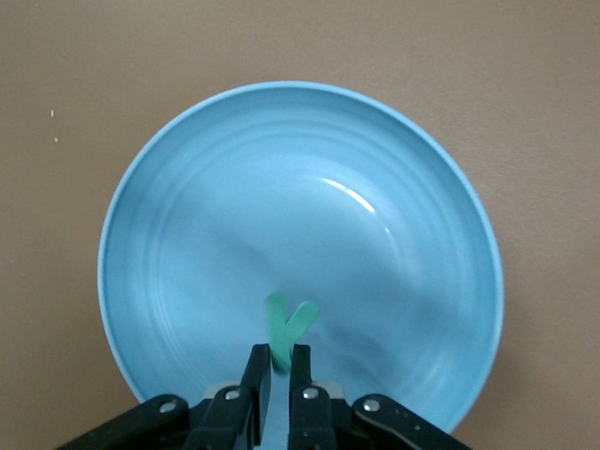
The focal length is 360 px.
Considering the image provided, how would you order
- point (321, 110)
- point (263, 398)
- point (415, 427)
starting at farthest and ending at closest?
point (321, 110)
point (263, 398)
point (415, 427)

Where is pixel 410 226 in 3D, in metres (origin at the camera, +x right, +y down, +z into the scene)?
(0.052, -0.001, 0.176)

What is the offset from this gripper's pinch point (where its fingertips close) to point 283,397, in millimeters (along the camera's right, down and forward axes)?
(0, 29, 32)

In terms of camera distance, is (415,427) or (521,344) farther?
(521,344)

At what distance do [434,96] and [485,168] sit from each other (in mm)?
43

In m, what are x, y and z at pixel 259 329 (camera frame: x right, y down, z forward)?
(-0.024, 0.055, 0.197)

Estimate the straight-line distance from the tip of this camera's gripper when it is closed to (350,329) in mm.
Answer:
43

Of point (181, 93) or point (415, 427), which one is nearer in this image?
point (415, 427)

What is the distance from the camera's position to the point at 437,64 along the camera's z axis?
17.4cm

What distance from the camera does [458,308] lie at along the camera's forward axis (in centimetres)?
16.8

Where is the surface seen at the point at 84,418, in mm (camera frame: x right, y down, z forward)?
(-141, 123, 233)

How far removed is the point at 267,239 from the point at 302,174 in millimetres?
39

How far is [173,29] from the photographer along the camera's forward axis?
198 millimetres

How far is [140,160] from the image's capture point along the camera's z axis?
18.0 centimetres

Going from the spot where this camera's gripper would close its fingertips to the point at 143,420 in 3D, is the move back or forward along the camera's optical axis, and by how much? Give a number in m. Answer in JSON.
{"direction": "back", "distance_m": 0.062}

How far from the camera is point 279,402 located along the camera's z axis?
19.7 cm

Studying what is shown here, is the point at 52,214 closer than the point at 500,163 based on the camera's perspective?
No

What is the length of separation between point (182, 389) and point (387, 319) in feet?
0.388

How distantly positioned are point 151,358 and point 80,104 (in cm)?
15.4

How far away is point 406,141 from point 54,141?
20.6cm

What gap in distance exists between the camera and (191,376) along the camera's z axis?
0.202m

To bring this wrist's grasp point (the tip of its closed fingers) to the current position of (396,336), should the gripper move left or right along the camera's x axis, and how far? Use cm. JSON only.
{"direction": "right", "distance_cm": 5.7}

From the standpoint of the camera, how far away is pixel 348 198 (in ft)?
0.600

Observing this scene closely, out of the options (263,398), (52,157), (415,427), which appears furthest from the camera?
(52,157)

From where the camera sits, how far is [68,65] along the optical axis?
21.3 centimetres

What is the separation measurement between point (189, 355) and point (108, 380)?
6.8 centimetres

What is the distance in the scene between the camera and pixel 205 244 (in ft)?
0.652
